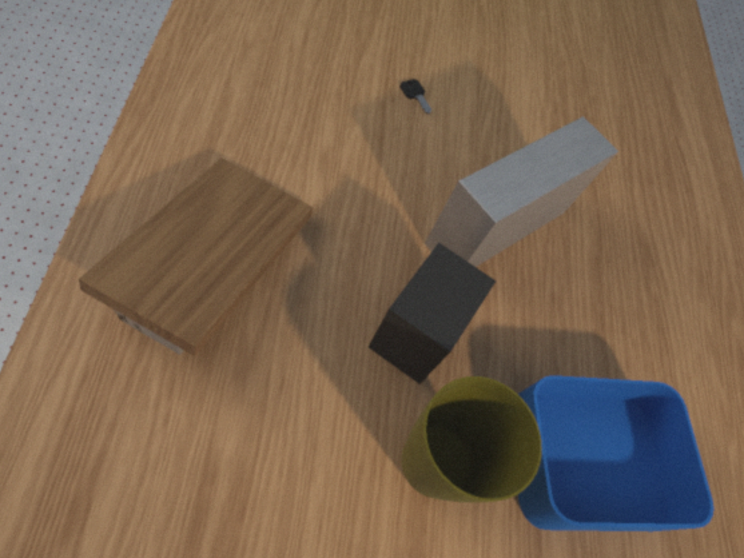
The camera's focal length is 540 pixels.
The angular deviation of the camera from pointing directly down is 30°.
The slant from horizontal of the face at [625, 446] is 0°.
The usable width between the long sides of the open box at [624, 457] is 82 millimeters.
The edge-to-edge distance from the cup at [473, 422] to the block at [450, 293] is 21 millimeters.
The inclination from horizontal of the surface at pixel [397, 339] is 90°.
